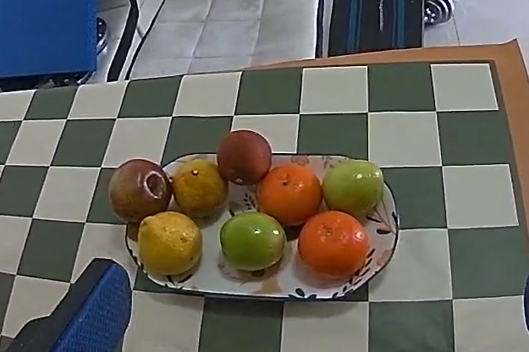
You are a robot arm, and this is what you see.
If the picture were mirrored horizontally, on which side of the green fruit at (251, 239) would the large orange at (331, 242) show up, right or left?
left
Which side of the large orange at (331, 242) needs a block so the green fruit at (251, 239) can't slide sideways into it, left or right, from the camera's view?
left
